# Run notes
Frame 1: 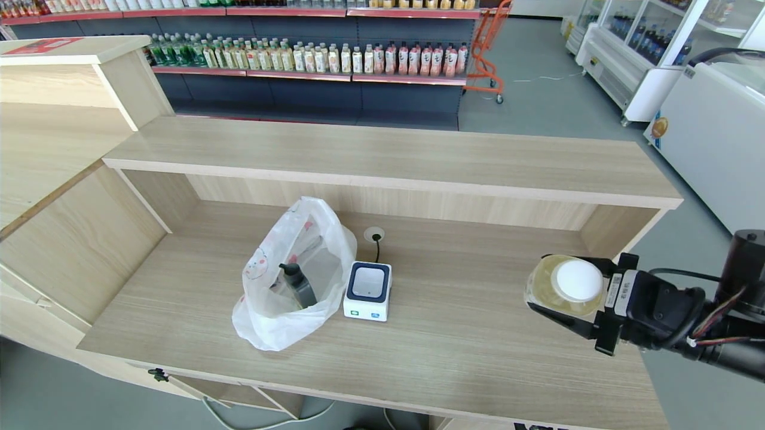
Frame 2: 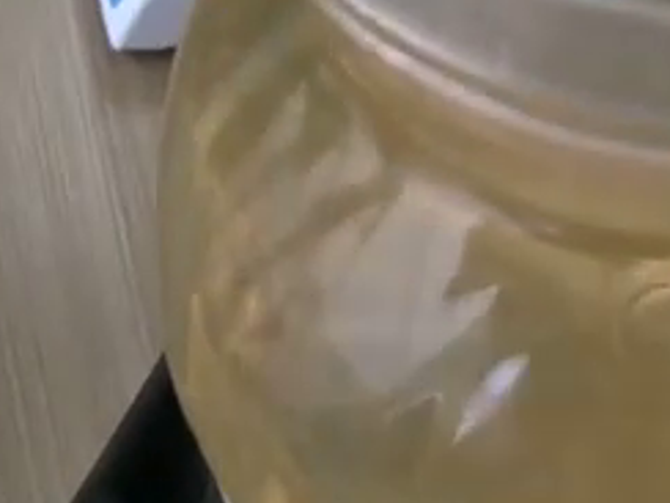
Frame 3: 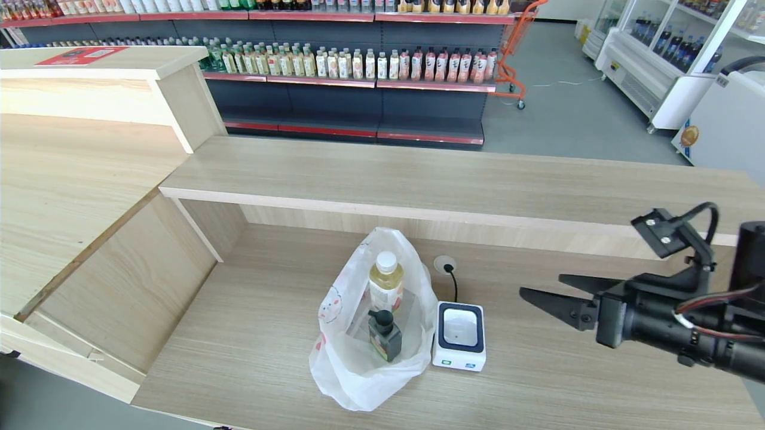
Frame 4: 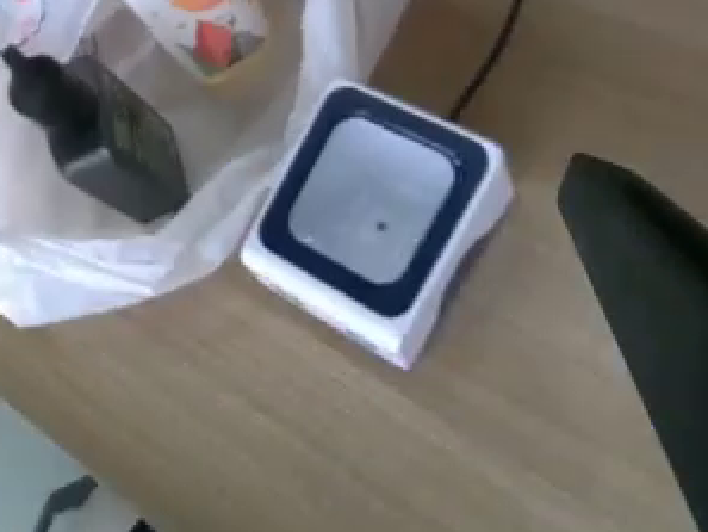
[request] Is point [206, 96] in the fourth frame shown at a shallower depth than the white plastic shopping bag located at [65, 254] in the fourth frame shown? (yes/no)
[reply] no
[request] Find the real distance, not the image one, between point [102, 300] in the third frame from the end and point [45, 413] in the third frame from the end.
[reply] 5.5 cm
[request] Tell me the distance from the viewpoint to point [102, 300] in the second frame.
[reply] 40.8 cm
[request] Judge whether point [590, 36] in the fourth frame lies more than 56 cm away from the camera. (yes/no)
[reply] no
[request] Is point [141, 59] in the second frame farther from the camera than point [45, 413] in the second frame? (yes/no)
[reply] yes
